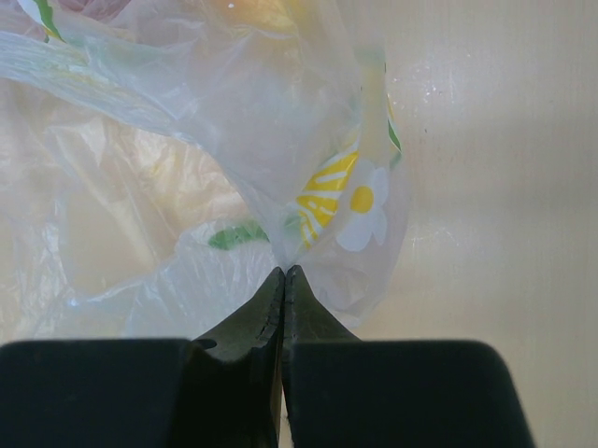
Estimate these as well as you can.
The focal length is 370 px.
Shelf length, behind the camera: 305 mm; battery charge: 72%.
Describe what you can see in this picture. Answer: Two dark gripper fingers meet at the edge of a crumpled, translucent plastic bag with yellow, green and white printing, lying on a pale, plain surface.
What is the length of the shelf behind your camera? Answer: 305 mm
Along the viewing direction, how far away is the printed daisy located at (362, 210)? Answer: 8.1 in
What's the range from the camera to the spot at pixel (298, 76)? Answer: 8.1 in
What is the Euclidean distance between the printed daisy located at (362, 210) and the spot at pixel (298, 76)? Answer: 3.2 in
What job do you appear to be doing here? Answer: You seem to be gripping or handling a thin plastic bag.
I'd like the distance from the camera to the spot at pixel (313, 322). Answer: 3.6 in
